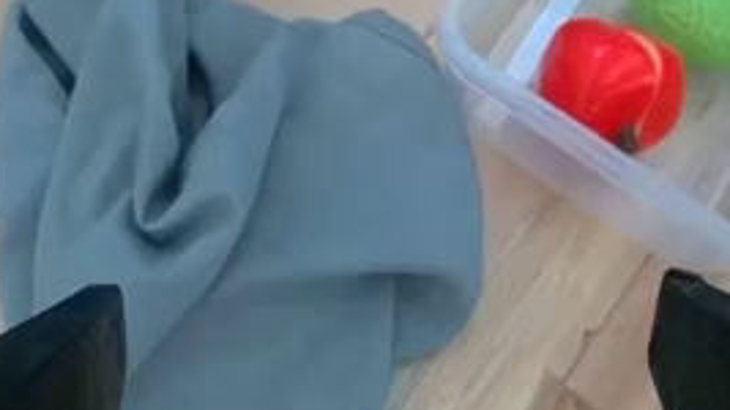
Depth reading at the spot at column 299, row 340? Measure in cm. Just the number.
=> 31.8
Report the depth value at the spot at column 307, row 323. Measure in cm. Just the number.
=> 31.8
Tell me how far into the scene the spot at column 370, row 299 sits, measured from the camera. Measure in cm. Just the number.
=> 32.5
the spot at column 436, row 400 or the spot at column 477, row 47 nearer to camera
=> spot at column 436, row 400
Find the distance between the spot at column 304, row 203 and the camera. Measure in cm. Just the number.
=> 32.3
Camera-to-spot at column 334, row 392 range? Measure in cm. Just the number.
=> 32.4
